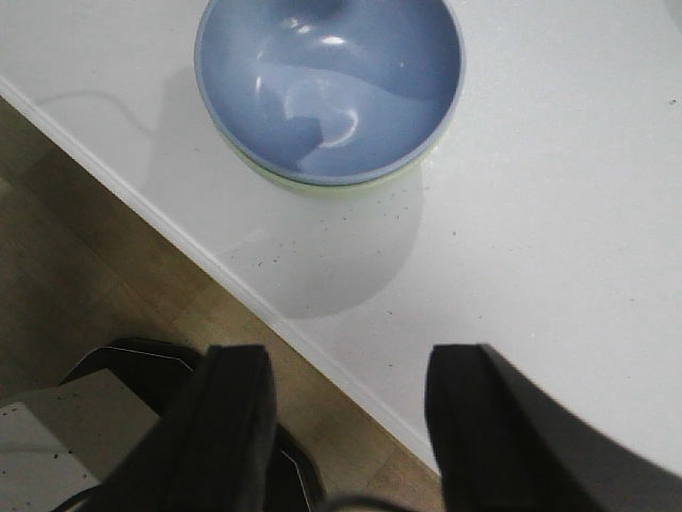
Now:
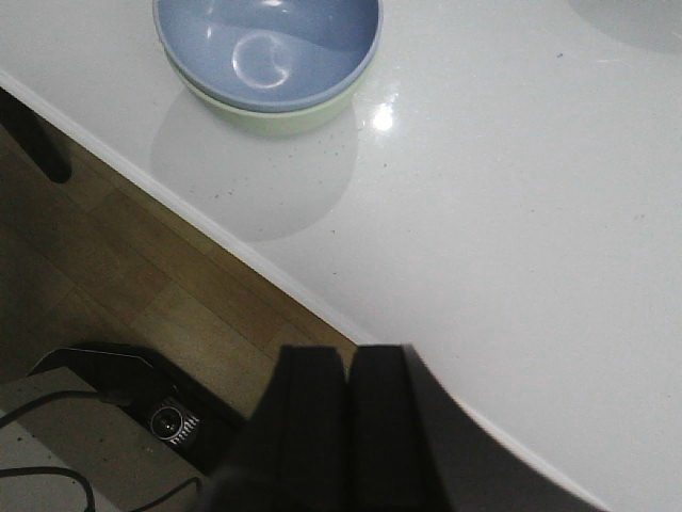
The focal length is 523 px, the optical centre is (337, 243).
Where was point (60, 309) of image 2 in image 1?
[105, 303]
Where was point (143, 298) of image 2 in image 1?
[185, 295]
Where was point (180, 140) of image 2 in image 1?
[223, 195]
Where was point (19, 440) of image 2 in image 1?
[55, 457]
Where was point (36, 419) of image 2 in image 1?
[75, 433]
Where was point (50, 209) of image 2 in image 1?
[99, 201]
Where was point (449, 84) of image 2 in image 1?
[533, 136]
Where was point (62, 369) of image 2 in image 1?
[104, 372]
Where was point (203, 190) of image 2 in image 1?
[245, 255]
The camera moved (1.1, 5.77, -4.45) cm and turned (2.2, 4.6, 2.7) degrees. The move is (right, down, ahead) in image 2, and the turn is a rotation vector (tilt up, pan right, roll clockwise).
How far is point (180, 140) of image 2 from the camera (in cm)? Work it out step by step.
Match in image 1: (223, 195)
Lens distortion: small
Corrected for the turn = (223, 195) rotated by (-2.2, -4.6, -2.7) degrees = (177, 221)
Parallax in y = 221 - 140 = 81 px
Pixels from centre = 221 - 243 = -22 px
Depth = (focal length · move down - pixels from centre · move ahead) / parallax = (523 · 5.77 - (-22) · (-4.45)) / 81 = (3017.71 - 97.9) / 81 = 2919.81 / 81 = 36.0 cm
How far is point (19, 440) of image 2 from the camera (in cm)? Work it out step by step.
Match in image 1: (55, 457)
Lens distortion: small
Corrected for the turn = (55, 457) rotated by (-2.2, -4.6, -2.7) degrees = (4, 507)
Parallax in y = 507 - 440 = 67 px
Pixels from centre = 507 - 243 = 264 px
Depth = (focal length · move down - pixels from centre · move ahead) / parallax = (523 · 5.77 - 264 · (-4.45)) / 67 = (3017.71 - (-1174.8)) / 67 = 4192.51 / 67 = 62.6 cm
